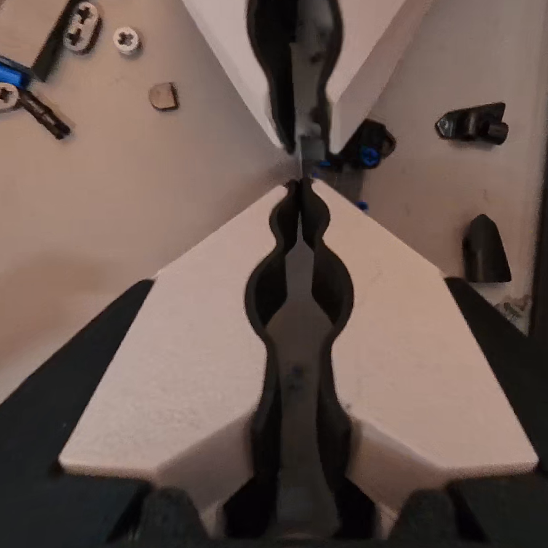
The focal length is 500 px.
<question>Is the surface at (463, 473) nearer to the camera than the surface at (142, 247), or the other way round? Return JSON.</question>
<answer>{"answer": "surface at (463, 473)"}</answer>
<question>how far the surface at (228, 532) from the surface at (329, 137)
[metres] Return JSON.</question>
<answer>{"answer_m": 0.124}</answer>
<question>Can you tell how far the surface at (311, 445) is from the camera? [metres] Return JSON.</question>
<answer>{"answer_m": 0.164}</answer>
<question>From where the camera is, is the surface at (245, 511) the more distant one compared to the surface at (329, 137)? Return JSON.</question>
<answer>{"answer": true}</answer>
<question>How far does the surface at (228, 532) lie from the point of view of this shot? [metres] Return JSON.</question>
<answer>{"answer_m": 0.162}</answer>
